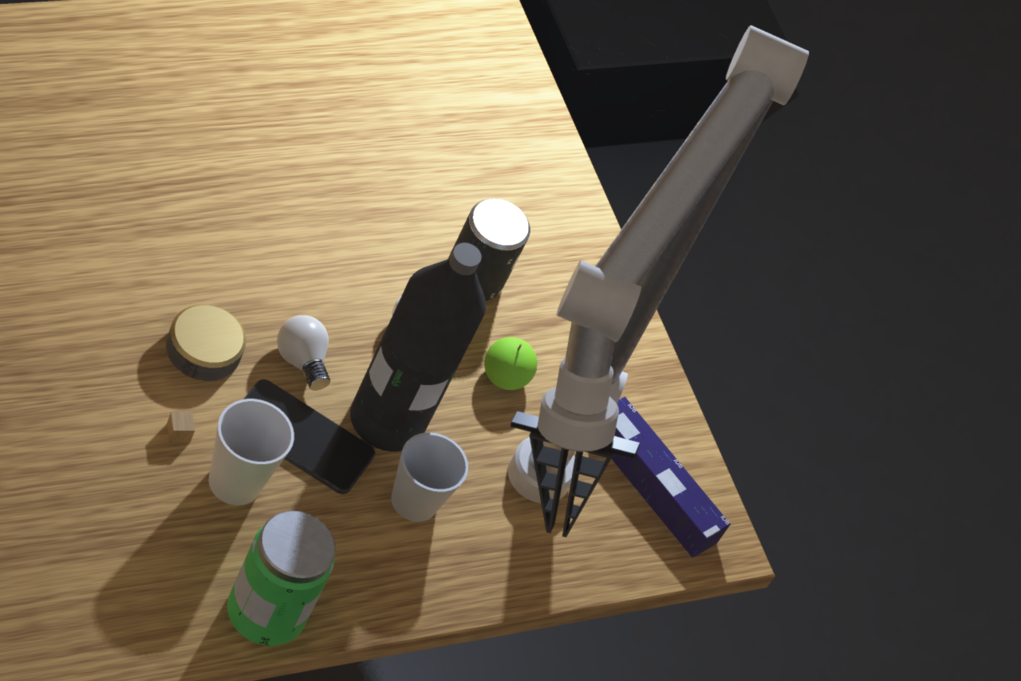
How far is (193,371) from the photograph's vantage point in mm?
2866

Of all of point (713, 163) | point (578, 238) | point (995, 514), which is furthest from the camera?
point (995, 514)

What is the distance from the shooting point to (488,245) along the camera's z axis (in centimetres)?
298.3

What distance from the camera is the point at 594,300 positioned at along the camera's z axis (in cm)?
236.8

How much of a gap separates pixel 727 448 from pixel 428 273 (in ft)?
5.26

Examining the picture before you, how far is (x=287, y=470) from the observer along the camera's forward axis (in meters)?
2.85

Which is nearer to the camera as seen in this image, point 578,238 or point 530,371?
point 530,371

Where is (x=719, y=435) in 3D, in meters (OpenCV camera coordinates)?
(0.342, 0.156, 4.260)

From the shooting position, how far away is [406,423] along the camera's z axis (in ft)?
9.39

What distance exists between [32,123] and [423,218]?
0.47 meters

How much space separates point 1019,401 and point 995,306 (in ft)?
0.66

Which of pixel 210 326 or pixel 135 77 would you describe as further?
pixel 135 77

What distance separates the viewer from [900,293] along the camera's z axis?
4.57 meters

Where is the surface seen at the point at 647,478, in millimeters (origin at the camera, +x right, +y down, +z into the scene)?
(155, 157, 2955)

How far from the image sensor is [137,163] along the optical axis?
303.2cm

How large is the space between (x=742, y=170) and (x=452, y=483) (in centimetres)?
189.7

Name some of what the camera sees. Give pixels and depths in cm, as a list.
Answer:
- box [668,485]: 294.0 cm
- can [206,342]: 287.1 cm

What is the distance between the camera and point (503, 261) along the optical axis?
3007 millimetres
